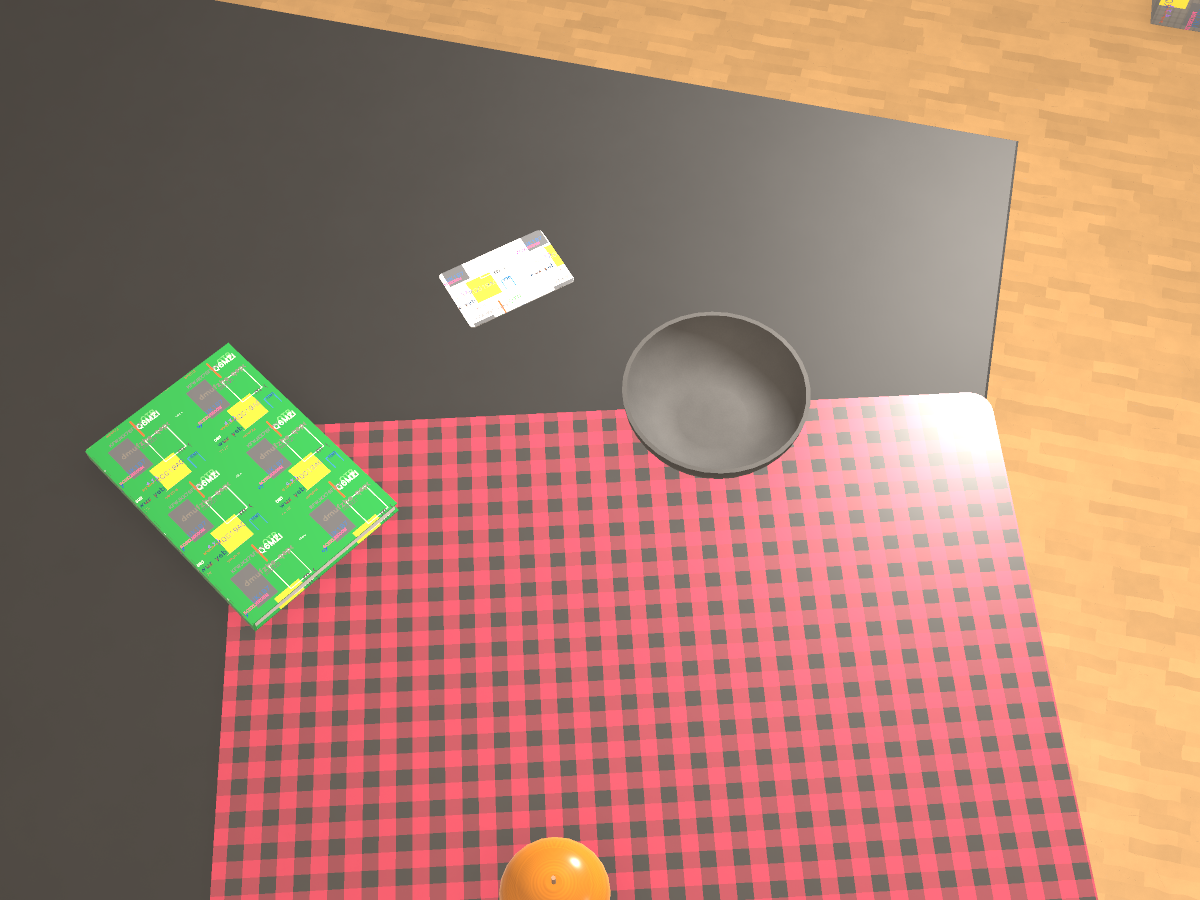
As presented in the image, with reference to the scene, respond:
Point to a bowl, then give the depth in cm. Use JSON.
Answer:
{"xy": [716, 394], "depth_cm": 106.0}

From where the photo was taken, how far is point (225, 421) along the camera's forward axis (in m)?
1.039

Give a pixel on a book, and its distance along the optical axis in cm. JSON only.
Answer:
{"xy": [242, 484], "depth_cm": 101.6}

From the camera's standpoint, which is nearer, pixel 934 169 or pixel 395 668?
pixel 395 668

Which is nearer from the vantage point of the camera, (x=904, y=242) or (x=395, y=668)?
(x=395, y=668)

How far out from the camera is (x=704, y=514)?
101.9 cm

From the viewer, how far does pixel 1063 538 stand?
6.348 ft

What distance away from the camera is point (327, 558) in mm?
990

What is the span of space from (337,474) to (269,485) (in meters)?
0.046

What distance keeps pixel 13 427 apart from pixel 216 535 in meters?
0.180

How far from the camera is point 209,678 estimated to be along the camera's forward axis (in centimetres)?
96.4

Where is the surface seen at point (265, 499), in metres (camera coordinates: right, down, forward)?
(-0.223, 0.033, 1.010)

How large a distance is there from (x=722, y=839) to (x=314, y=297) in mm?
487

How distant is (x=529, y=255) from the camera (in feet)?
3.687

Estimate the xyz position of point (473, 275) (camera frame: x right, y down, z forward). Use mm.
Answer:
(-93, -129, 1115)

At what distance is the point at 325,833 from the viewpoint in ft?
2.997

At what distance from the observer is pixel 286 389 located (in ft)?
3.504

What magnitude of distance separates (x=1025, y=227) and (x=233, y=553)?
150.9 centimetres

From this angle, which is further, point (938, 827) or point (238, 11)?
point (238, 11)
